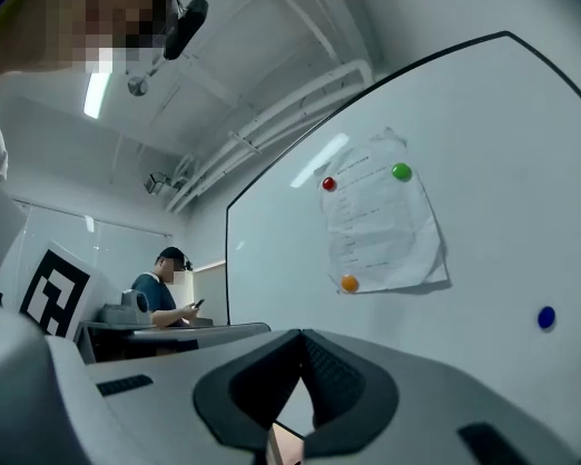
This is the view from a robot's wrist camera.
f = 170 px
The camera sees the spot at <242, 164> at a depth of 2.20 m.
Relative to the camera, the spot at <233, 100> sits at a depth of 1.81 m.
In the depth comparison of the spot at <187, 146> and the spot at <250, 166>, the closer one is the spot at <250, 166>.
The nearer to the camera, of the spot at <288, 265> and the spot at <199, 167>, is the spot at <288, 265>.
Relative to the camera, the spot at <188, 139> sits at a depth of 2.31 m.
